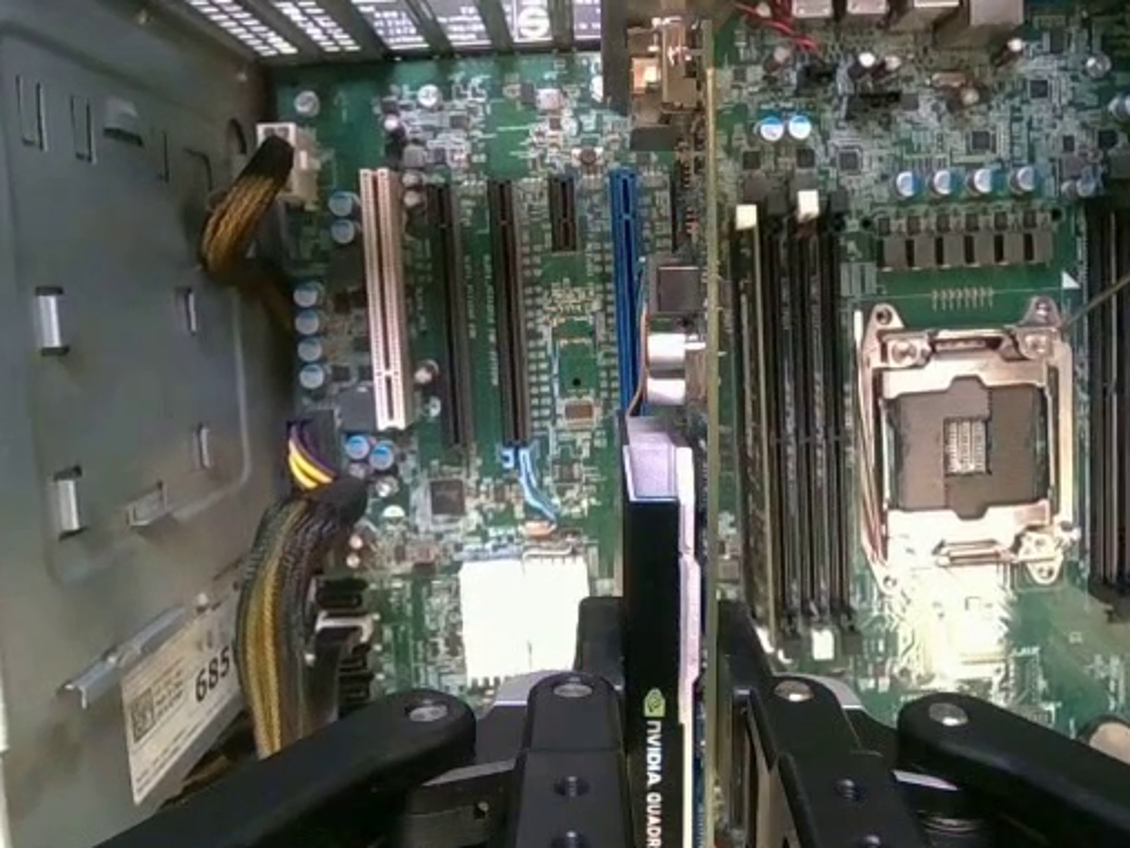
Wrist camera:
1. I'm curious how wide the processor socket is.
About 7.5cm
